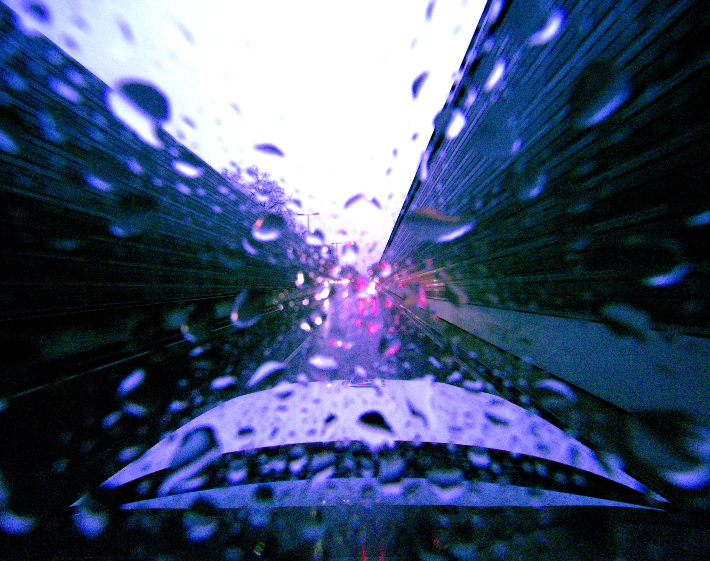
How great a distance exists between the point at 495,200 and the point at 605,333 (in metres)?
3.12

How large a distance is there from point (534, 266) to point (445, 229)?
15.1 ft

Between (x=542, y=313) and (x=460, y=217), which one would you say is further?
(x=460, y=217)

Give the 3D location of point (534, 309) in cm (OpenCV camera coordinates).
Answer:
(269, 47, 409)

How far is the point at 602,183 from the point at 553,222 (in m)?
0.80

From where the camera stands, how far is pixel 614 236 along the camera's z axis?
8.89 feet

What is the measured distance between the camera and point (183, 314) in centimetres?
811

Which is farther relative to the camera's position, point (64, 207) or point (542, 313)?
point (64, 207)

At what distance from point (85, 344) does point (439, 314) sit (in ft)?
30.1

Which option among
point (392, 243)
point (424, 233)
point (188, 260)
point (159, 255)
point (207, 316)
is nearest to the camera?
point (159, 255)

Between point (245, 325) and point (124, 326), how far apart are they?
6.07m

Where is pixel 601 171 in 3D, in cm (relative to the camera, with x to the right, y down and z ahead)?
(258, -113, 285)

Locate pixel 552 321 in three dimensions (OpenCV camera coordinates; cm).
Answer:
(263, 58, 363)

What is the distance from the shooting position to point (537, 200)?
3.89m

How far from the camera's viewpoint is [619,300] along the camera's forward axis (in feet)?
8.85

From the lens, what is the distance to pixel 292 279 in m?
20.7

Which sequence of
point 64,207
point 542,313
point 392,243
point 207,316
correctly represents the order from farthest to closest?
point 392,243 > point 207,316 > point 64,207 > point 542,313

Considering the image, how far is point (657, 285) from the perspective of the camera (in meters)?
2.33

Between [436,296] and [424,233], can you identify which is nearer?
[436,296]

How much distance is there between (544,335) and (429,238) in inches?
283

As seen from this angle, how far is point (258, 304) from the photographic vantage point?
13.6m

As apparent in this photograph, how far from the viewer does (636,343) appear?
2.49 m

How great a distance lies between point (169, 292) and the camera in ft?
25.5
